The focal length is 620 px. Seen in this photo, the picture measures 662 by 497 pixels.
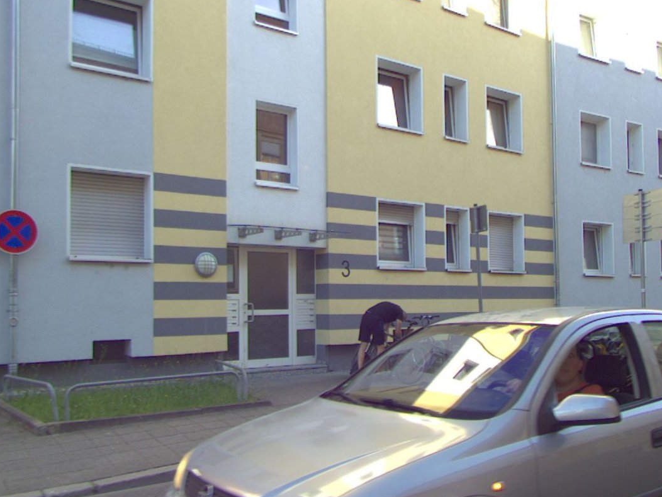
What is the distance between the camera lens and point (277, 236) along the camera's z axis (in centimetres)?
1112

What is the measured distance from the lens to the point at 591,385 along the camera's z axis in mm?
4160

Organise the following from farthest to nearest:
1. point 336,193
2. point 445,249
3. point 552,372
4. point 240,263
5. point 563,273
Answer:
1. point 563,273
2. point 445,249
3. point 336,193
4. point 240,263
5. point 552,372

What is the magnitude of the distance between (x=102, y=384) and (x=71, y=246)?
2090 mm

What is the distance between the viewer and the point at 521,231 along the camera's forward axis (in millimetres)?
14921

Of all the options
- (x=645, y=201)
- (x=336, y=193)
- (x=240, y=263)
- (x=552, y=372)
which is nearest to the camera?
(x=552, y=372)

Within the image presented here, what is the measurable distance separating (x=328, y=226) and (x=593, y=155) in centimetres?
972

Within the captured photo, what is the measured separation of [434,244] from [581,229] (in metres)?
6.32

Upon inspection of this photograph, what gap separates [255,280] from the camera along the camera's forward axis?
540 inches

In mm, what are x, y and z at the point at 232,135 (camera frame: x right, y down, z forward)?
(-1706, -1868, 10748)

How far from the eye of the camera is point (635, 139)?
58.3 ft

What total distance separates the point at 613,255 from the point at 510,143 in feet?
14.8

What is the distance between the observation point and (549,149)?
51.4 feet

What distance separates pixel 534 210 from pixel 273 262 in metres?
6.62

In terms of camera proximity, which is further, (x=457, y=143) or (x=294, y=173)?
(x=457, y=143)

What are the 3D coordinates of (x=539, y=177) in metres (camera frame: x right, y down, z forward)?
(5.15, -1.68, 15.48)

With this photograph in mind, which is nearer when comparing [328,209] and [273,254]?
[328,209]

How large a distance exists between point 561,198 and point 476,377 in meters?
13.0

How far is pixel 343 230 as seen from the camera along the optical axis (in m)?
11.9

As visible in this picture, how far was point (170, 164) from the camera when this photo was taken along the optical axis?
9999 mm

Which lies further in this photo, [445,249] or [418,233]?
[445,249]

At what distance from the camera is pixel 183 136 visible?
401 inches

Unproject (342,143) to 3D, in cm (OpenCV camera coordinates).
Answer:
(22, -192, 1202)
